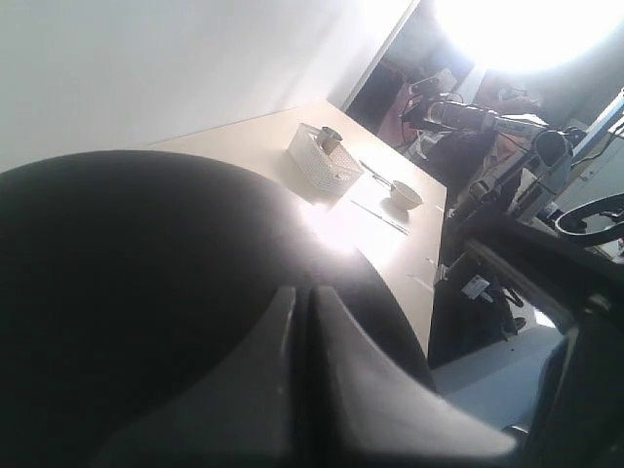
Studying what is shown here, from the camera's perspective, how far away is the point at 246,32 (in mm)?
950

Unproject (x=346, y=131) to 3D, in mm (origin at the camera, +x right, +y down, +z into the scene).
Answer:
(136, -300, 1765)

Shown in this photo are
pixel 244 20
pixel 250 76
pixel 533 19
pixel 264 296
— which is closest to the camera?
pixel 264 296

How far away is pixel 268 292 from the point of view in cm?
15.5

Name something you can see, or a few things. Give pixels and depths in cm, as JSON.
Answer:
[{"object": "white basket", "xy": [323, 157], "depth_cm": 117.6}, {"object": "small bowl", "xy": [406, 194], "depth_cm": 139.8}]

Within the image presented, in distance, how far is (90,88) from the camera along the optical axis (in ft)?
2.223

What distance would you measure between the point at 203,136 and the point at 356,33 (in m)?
0.759

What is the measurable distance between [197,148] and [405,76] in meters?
2.057

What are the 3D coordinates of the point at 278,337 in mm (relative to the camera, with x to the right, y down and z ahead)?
(-6, 23, 89)

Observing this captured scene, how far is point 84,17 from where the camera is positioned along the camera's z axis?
578 millimetres

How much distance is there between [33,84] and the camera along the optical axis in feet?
1.922

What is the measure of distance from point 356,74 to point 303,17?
2.986 ft

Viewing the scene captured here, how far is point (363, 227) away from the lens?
114.4 cm

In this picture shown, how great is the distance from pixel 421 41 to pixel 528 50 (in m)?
0.535

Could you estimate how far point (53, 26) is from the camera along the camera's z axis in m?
0.549

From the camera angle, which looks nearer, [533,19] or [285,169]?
[285,169]

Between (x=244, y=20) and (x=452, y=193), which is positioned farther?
(x=452, y=193)

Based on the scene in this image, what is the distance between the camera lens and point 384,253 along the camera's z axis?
1.083 metres
